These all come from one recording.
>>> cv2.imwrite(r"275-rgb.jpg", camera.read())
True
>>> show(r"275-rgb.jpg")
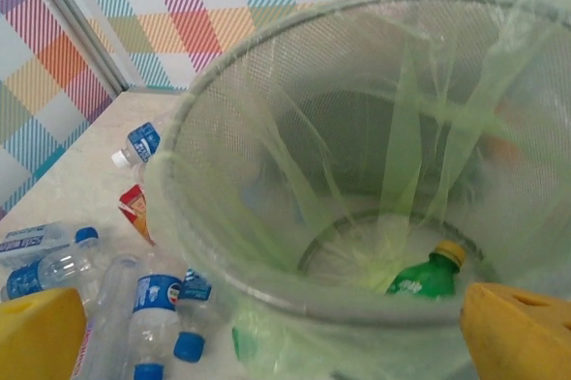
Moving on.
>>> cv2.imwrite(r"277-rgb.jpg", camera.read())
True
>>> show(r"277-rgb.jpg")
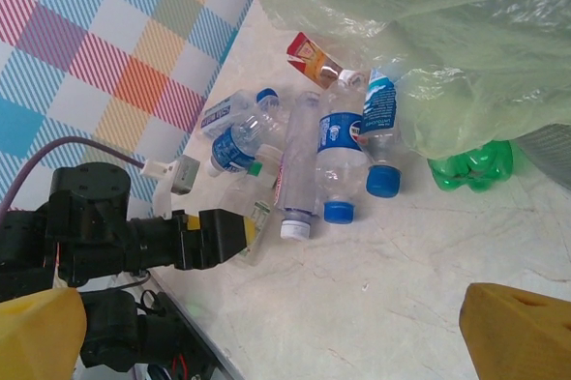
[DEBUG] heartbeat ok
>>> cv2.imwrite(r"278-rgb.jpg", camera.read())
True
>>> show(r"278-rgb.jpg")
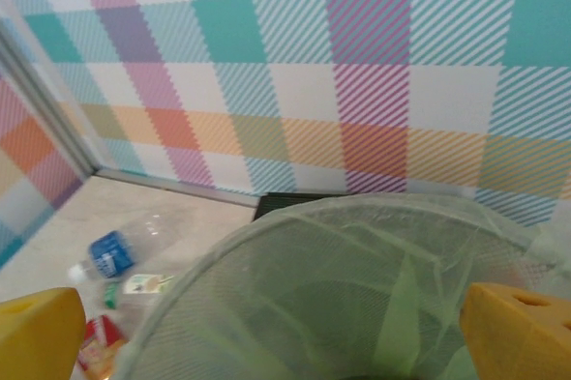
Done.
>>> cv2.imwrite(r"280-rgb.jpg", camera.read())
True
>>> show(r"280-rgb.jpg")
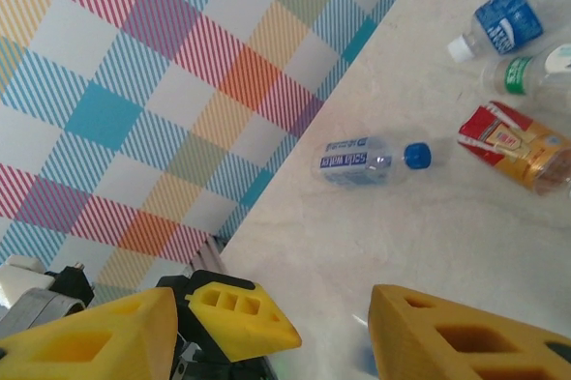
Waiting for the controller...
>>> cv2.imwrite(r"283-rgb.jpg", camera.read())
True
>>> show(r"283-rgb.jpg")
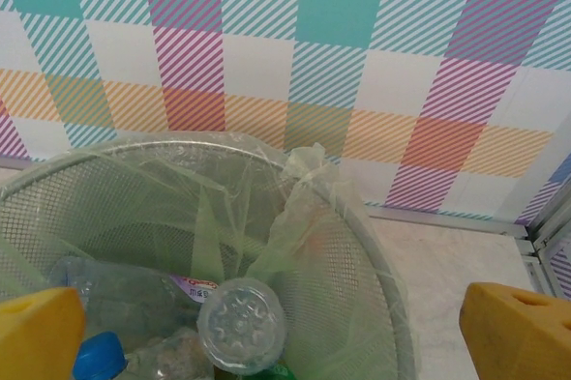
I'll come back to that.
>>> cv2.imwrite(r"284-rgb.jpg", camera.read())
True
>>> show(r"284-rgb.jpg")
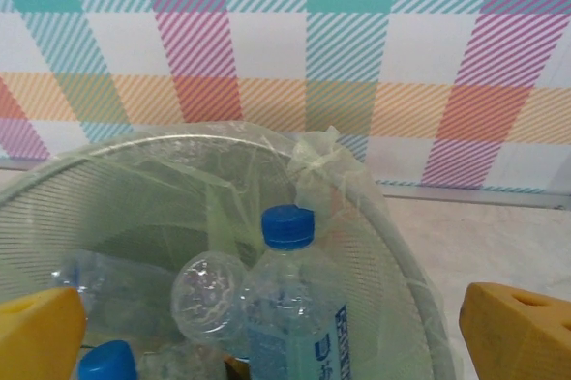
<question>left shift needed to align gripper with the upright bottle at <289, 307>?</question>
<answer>nope</answer>
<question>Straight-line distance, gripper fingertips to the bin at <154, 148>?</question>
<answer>From the fingertips, the distance to the bin at <154, 148> comes to 0.175 m.</answer>
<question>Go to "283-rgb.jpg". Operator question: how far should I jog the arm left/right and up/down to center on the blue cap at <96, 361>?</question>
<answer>Pointing the fingers straight at the blue cap at <96, 361> calls for a shift of 0.106 m left and 0.140 m down.</answer>
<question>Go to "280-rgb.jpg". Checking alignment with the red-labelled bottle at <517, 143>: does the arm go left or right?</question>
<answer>Compared with the jaws, the red-labelled bottle at <517, 143> is off to the right.</answer>
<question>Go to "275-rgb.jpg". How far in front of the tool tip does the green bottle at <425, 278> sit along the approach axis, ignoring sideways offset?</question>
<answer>The gripper's remaining advance to be level with the green bottle at <425, 278> is 0.201 m.</answer>
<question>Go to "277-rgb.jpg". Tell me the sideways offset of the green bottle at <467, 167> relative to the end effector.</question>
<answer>Measured left/right from the fingertips, the green bottle at <467, 167> sits 0.156 m right.</answer>
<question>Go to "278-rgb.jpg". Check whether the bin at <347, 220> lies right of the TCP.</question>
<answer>yep</answer>
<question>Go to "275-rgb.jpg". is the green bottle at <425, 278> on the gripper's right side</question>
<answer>yep</answer>
